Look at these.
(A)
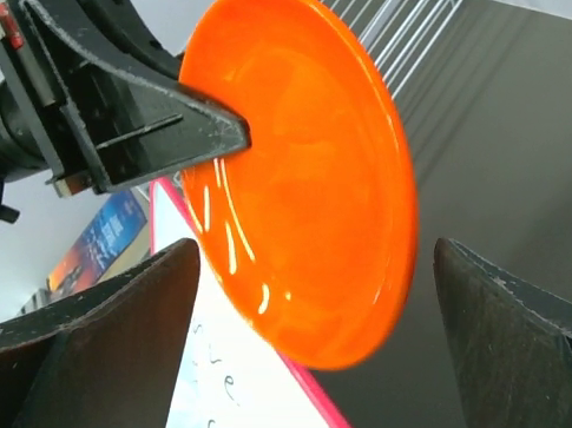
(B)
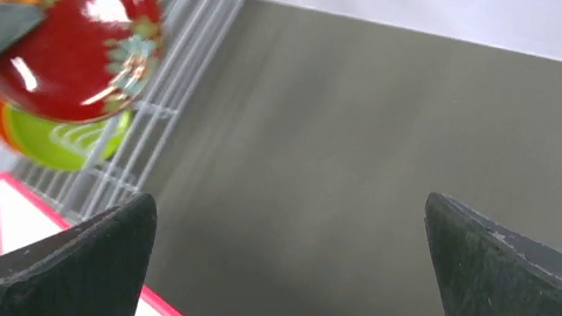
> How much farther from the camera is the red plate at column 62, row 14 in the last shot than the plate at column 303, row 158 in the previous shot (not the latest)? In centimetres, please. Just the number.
15.8
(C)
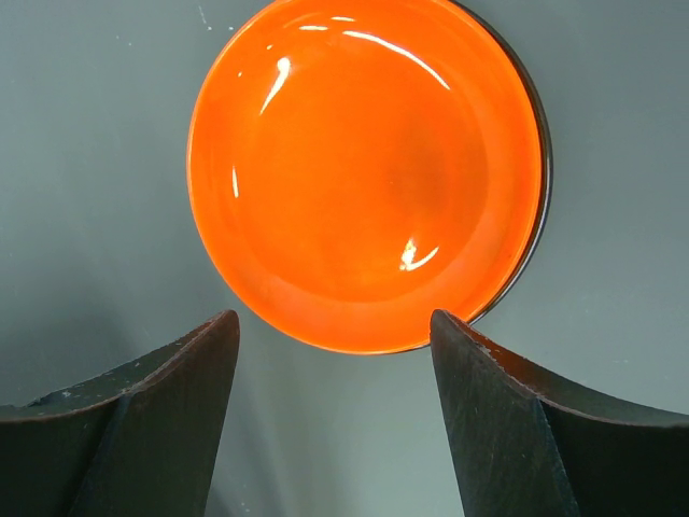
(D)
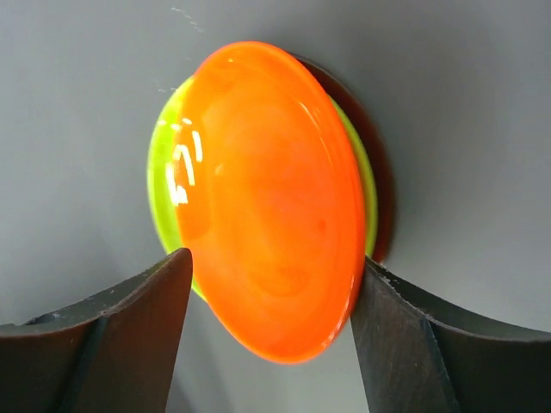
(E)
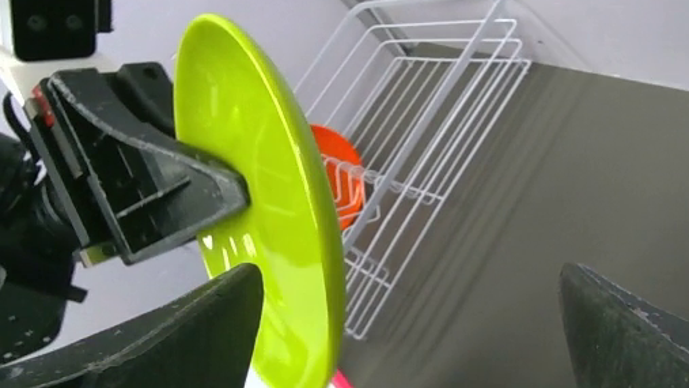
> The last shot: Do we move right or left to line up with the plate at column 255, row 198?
left
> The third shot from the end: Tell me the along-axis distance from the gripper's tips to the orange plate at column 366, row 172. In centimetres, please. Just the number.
7.3
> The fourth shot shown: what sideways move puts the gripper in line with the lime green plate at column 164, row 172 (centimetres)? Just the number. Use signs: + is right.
-6.8
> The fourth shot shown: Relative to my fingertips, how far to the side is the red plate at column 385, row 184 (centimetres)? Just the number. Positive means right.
+5.9
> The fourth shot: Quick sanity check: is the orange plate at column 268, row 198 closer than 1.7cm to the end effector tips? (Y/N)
N.
